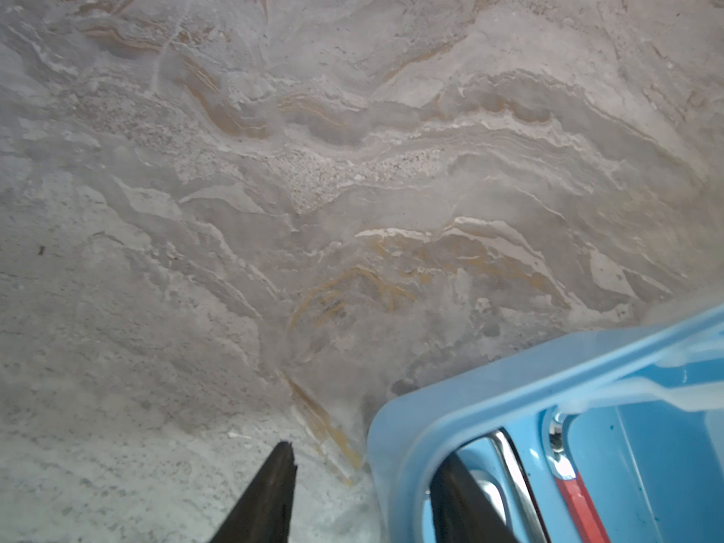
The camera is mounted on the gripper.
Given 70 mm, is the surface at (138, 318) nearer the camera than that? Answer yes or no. no
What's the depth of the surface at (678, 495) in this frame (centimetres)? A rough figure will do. 14 cm
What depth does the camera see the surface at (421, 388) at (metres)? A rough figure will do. 0.15 m
